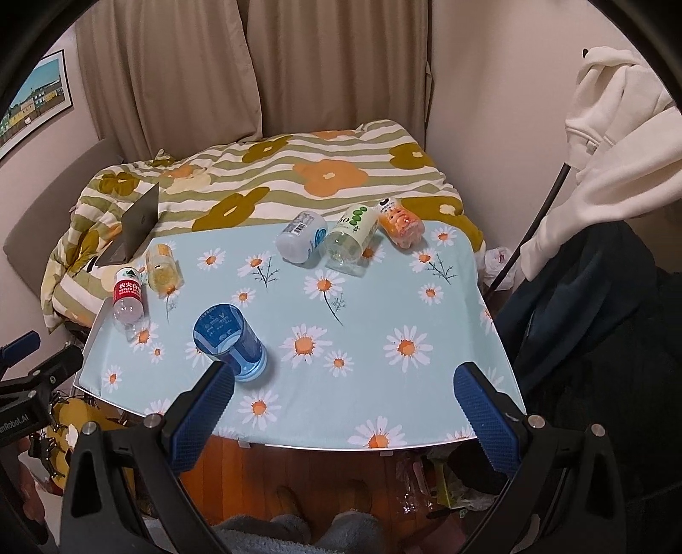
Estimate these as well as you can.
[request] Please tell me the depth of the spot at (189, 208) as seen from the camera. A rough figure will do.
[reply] 92 cm
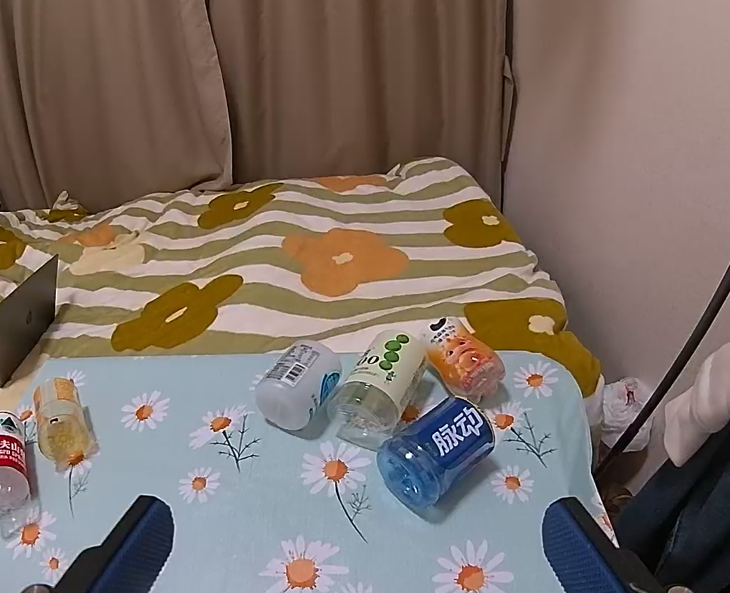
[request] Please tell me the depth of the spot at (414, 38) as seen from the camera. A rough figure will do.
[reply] 139 cm
